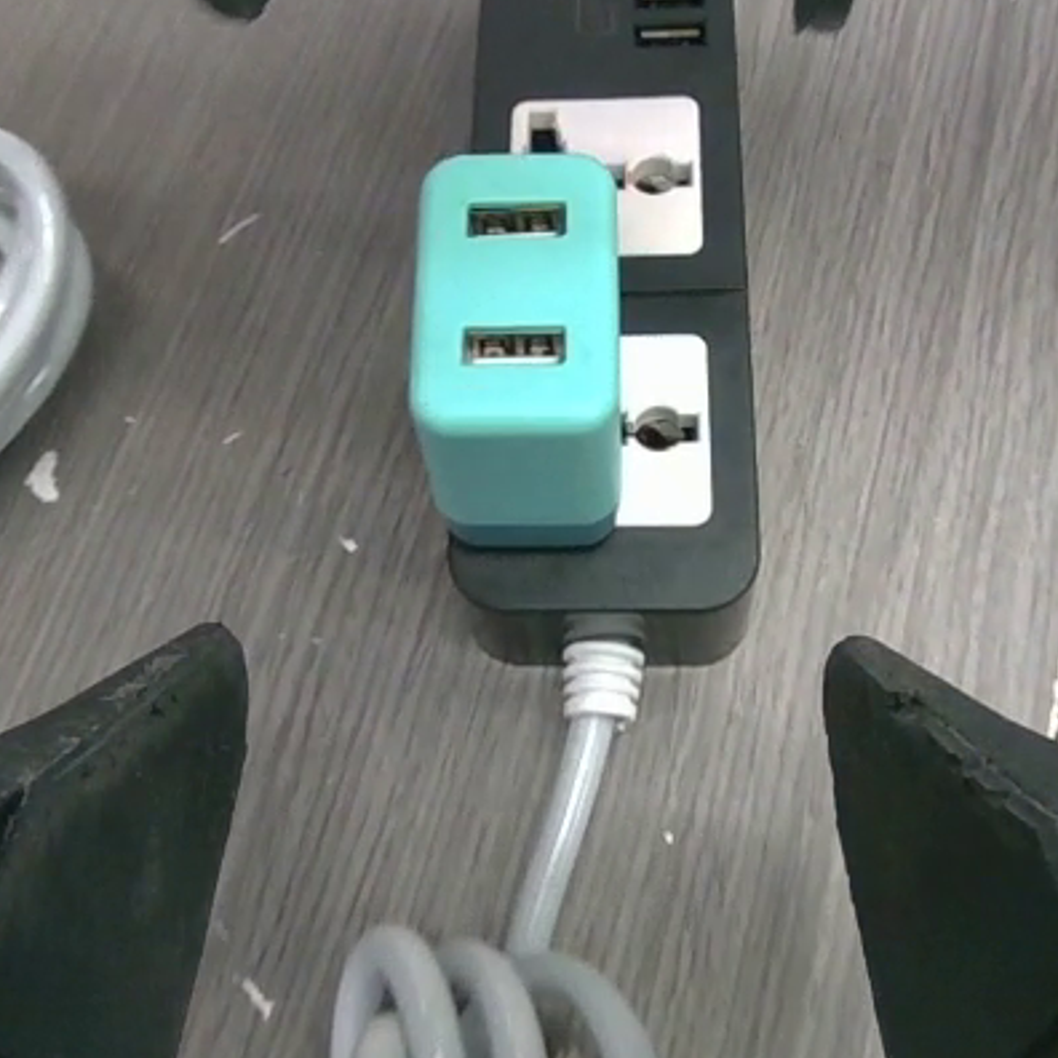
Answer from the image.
**Question:** Test: the teal plug width greater than 4 cm? Write 1 for yes and 0 for no.
**Answer:** 0

**Question:** The teal plug — real length? A rough figure will do.
**Answer:** 5 cm.

**Question:** How far is the black power strip near (605, 52) away from the teal plug near (516, 324)? A rough figure will do.
**Answer:** 10 cm.

